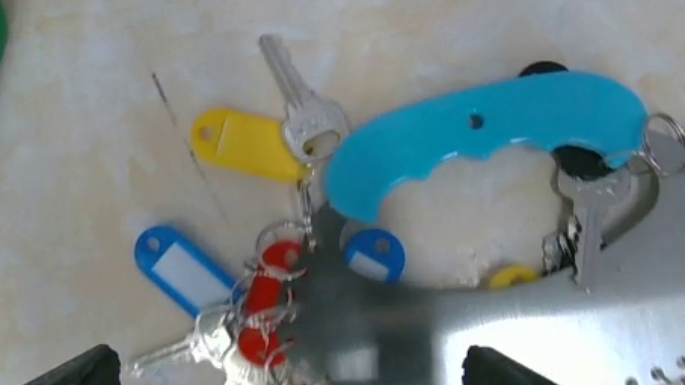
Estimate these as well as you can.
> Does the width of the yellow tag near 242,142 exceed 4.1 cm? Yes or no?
no
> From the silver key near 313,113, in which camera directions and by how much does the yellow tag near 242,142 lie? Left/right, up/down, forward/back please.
left: 2.7 cm, down: 1.1 cm, forward: 0.1 cm
